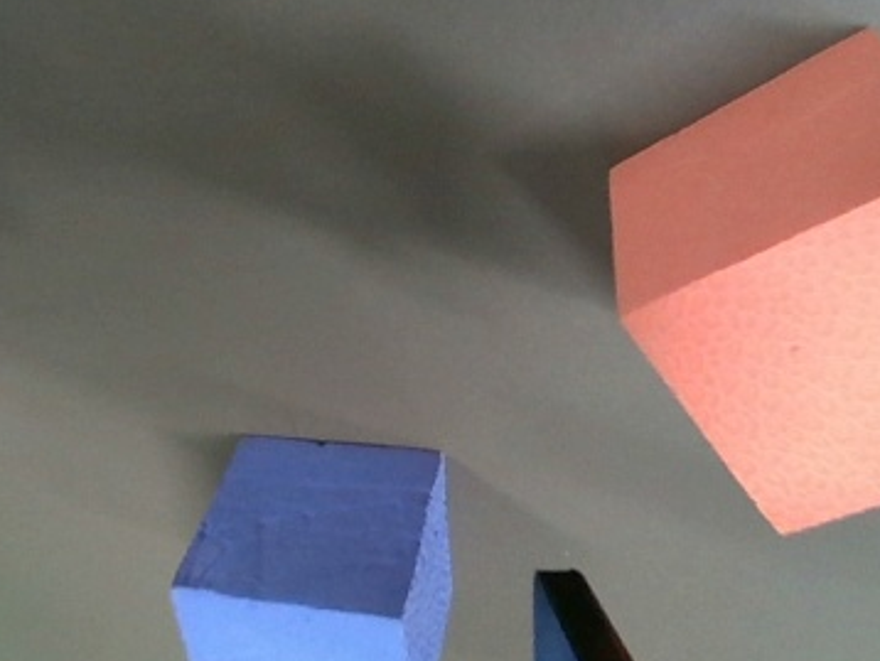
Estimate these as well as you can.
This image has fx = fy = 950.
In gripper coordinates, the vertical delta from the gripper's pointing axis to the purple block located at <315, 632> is 4.7 centimetres down.
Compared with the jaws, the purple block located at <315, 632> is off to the right.
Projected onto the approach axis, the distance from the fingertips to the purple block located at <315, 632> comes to 6.8 centimetres.
